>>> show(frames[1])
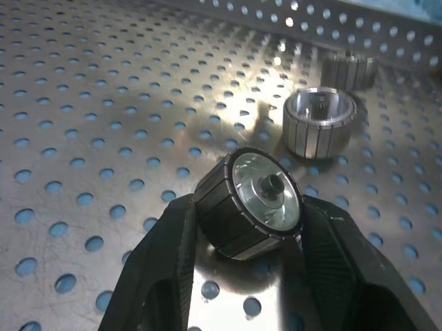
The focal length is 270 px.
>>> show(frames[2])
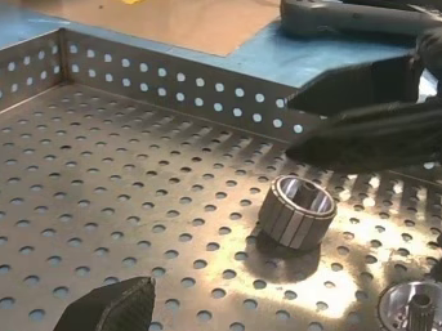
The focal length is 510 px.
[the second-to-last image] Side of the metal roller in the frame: right.
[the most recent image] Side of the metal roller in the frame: right.
